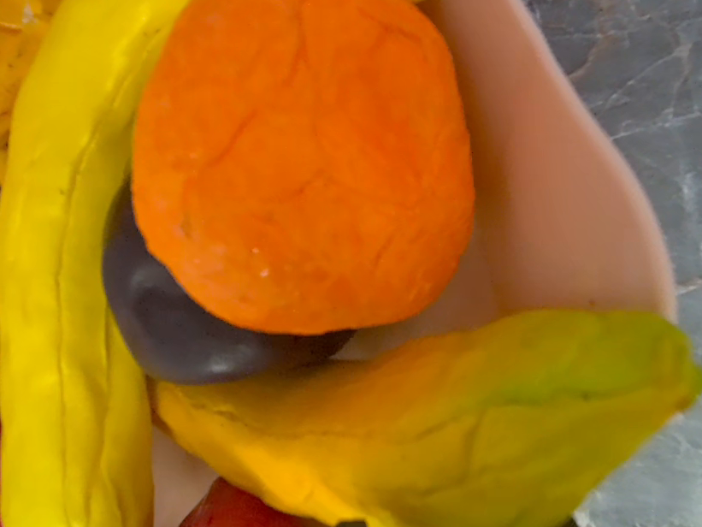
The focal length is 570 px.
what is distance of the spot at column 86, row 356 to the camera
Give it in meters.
around 0.120 m
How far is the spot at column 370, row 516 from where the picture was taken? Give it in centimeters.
around 8.6 cm
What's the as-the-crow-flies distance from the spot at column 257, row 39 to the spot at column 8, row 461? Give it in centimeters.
around 9.2 cm
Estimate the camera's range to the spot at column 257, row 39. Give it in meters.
around 0.086 m
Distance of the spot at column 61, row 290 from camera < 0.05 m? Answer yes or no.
no
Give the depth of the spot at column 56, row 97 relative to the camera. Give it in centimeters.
around 11.1 cm
